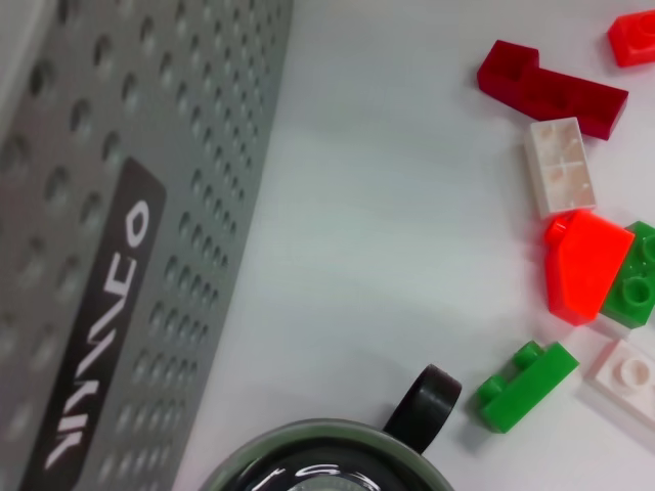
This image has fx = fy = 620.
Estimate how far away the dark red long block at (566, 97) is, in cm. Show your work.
Real span ~ 4.8 cm
Edges: (484, 60), (616, 121)
Span in the image = sqrt((616 - 484)**2 + (121 - 60)**2) = 145 px
Distance = focal length * real span / span in the image = 620 * 4.8 / 145 = 20.5 cm
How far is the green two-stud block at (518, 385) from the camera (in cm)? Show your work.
Real span ~ 3.2 cm
Edges: (484, 419), (560, 346)
Span in the image = sqrt((560 - 484)**2 + (419 - 346)**2) = 105 px
Distance = focal length * real span / span in the image = 620 * 3.2 / 105 = 18.9 cm
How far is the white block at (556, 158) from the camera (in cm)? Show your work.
Real span ~ 3.1 cm
Edges: (548, 120), (567, 209)
Span in the image = sqrt((567 - 548)**2 + (209 - 120)**2) = 91 px
Distance = focal length * real span / span in the image = 620 * 3.1 / 91 = 21.1 cm
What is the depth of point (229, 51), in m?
0.146
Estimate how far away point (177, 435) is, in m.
0.173
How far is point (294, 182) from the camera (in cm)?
21.9
